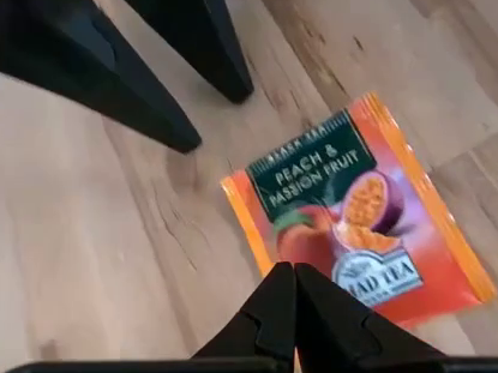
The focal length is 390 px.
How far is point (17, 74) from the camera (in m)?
0.128
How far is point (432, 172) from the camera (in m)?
0.126
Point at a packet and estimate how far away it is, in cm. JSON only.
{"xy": [341, 210], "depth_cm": 13.1}
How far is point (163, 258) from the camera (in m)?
0.166
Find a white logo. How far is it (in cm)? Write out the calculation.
Position in the image: (376, 276)
Endpoints: (363, 250), (386, 300)
Span in the image = √((386 − 363)² + (300 − 250)²) = 55 px
Actual span ≈ 1.7 cm
Distance = focal length × actual span ÷ span in the image = 390 × 1.7 ÷ 55 = 12.1 cm
